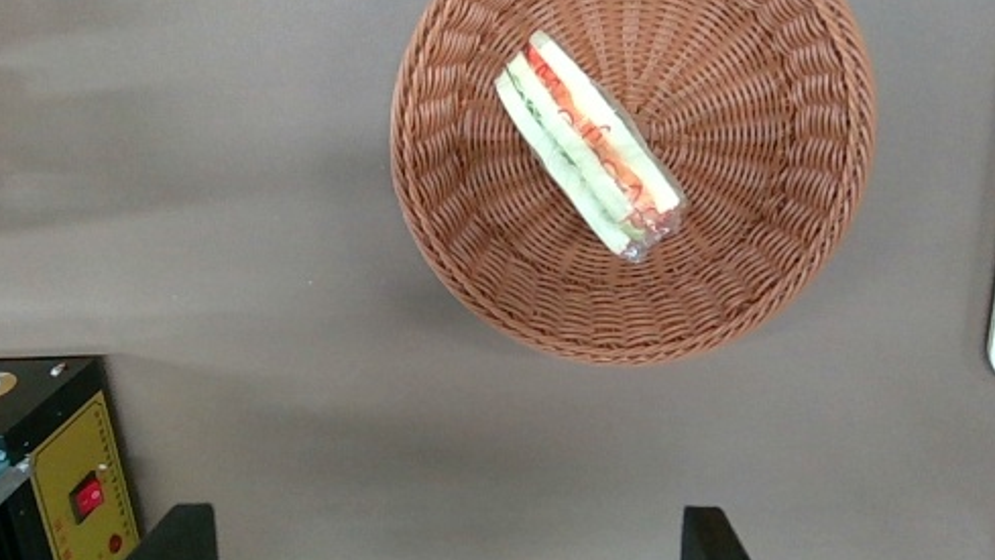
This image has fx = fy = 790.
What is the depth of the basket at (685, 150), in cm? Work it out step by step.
Actual span ≈ 28.7 cm
Edge pixels: (421, 18), (843, 229)
Span in the image = √((843 - 421)² + (229 - 18)²) = 472 px
Distance from the camera = focal length × actual span / span in the image = 790 × 28.7 / 472 = 48.0 cm
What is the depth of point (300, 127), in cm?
54.0
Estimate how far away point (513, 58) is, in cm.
51.0
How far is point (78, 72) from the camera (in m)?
0.532
